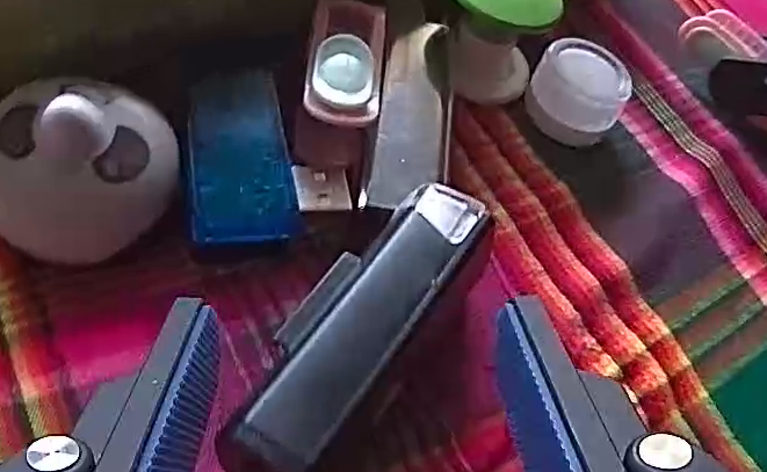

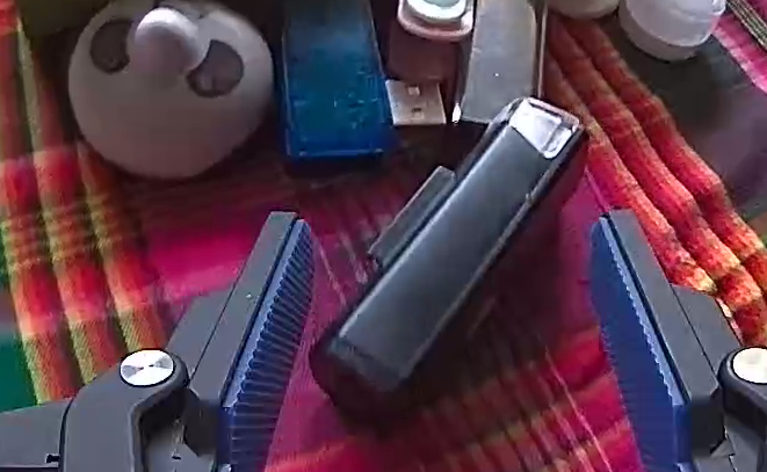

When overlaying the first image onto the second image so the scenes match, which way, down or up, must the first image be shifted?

up

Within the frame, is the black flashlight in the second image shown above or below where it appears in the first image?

above

